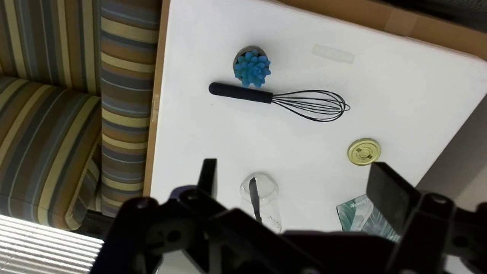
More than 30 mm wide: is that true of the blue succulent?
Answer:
yes
